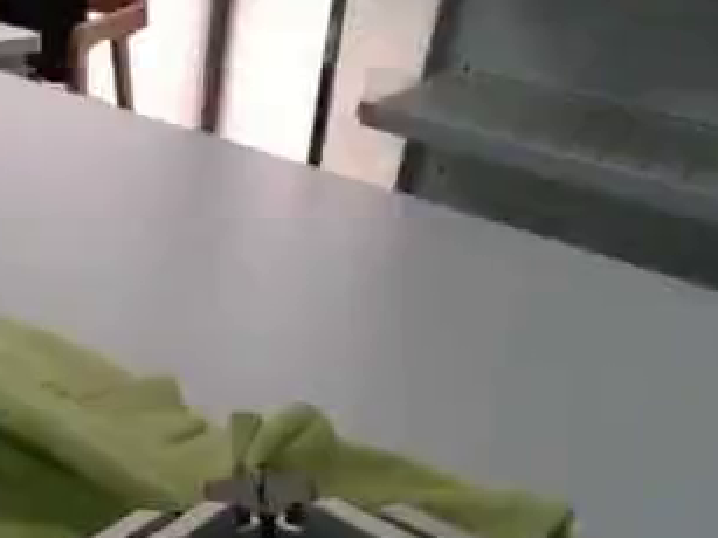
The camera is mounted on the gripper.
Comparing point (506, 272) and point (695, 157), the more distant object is point (695, 157).
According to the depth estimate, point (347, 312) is 48.0 centimetres from the camera.
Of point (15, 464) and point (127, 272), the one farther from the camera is point (127, 272).
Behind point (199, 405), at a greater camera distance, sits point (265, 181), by 30.6 centimetres.
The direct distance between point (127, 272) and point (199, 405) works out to 14.6 centimetres.
